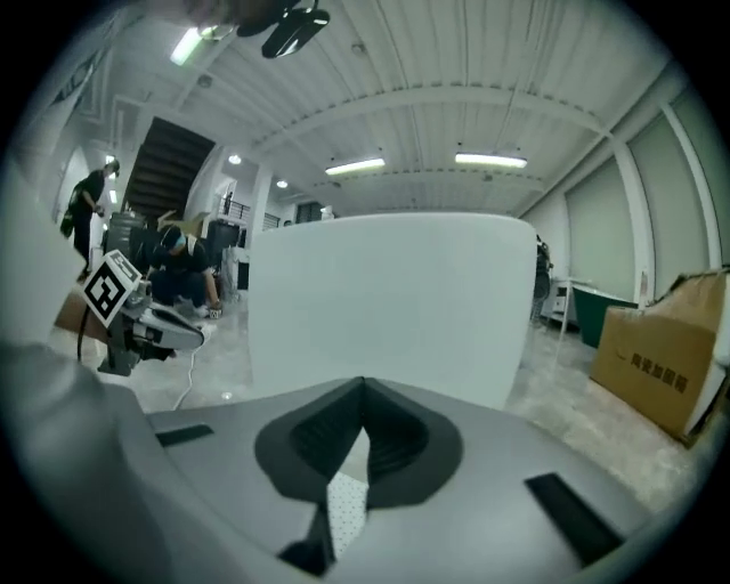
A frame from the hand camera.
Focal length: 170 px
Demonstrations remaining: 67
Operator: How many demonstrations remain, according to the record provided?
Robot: 67 demonstrations
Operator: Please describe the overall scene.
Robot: The camera looks past a grey gripper with dark jaws toward a large, pale, smooth object in the centre of a bright room. To the left, one person is standing and another is crouching near a device bearing a black-and-white marker, with a dark staircase behind them. To the right there is a large cardboard box on the floor, and lit fixtures hang from the white ceiling.
Operator: Do you think the point located at [388, 302] or the spot at pixel [502, 189] is closer to the camera?
Robot: The point located at [388, 302].
Operator: How do the spot at pixel [253, 303] and the spot at pixel [461, 386] compare, which is closer to the camera?
Robot: The spot at pixel [461, 386].
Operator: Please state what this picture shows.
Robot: The picture is a fisheye view from a gripper-mounted camera in a large indoor workspace, with a big pale panel-like object directly ahead and people in the background.
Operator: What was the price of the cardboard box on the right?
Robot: The price of the box cannot be determined from the photo.
